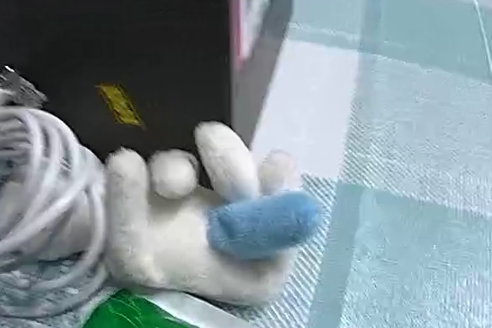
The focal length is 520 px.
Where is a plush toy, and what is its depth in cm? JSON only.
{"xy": [227, 244], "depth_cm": 12.4}
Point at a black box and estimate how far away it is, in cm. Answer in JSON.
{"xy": [133, 65], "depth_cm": 12.6}
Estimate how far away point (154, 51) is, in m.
0.12
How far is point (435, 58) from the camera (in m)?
0.20
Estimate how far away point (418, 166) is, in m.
0.16
